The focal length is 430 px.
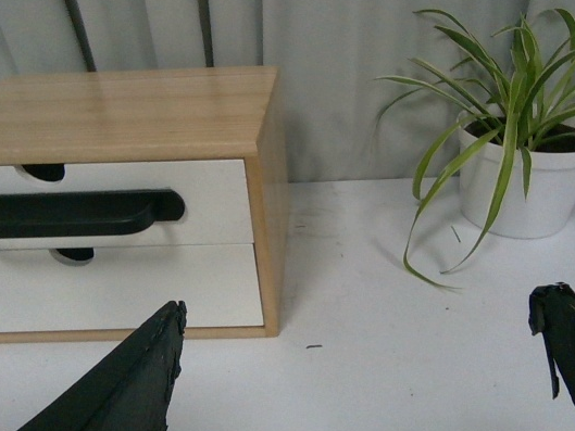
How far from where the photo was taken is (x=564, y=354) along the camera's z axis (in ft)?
0.293

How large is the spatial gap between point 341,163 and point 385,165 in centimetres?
7.2

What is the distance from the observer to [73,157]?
339 millimetres

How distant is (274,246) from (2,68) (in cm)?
49.6

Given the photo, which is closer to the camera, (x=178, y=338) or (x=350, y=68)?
(x=178, y=338)

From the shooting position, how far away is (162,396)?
9.0 cm

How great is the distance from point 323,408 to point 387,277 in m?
0.190

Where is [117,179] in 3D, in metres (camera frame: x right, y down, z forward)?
(-0.134, -0.029, 0.348)

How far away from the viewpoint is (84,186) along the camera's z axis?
35.4 cm

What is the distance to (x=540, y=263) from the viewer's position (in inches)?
20.29

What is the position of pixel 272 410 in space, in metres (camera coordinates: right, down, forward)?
(-0.013, 0.167, 0.374)

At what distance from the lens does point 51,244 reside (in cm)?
38.0

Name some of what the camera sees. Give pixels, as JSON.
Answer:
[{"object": "cabinet", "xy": [123, 108]}]

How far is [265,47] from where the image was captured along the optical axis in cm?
58.3

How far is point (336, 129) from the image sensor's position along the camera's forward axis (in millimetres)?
667

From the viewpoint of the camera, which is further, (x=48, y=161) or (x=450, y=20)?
(x=450, y=20)

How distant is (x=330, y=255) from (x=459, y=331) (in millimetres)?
183
